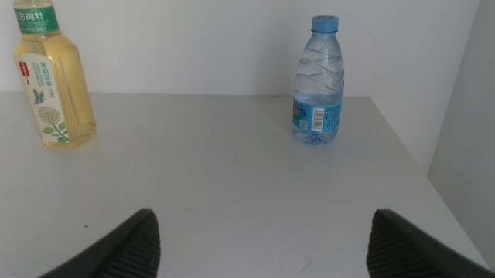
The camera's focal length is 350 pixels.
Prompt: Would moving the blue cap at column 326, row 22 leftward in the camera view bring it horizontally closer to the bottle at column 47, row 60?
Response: yes

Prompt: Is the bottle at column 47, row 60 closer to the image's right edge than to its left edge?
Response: no

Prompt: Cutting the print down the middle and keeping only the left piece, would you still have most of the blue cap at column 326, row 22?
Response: no

